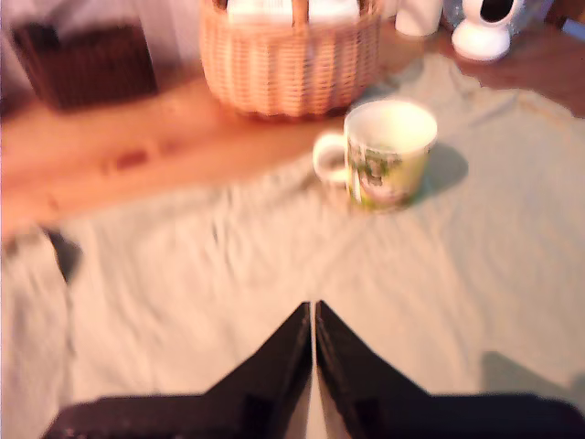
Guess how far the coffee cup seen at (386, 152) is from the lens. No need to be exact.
13 inches
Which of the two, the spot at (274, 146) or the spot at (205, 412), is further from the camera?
The spot at (274, 146)
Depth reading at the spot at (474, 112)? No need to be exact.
20 inches
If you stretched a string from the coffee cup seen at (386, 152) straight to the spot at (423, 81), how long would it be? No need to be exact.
11 inches
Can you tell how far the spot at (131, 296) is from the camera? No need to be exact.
13 inches
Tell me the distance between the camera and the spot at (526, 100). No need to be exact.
20 inches
